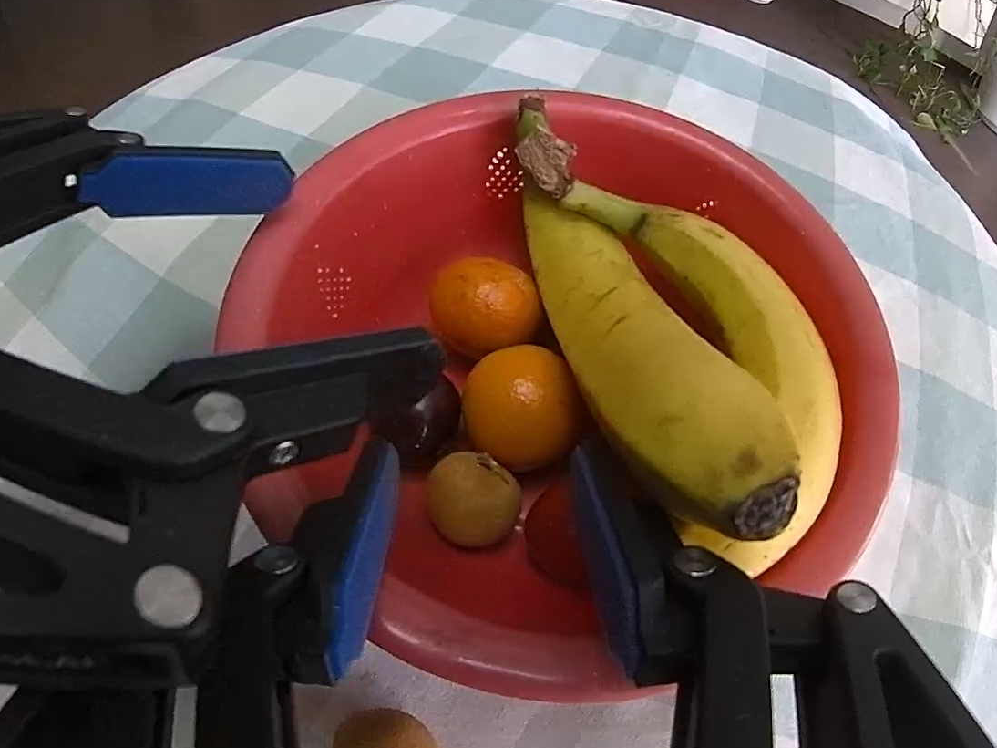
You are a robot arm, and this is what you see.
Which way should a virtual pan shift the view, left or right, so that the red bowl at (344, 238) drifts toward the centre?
left
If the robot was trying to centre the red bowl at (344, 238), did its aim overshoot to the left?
no
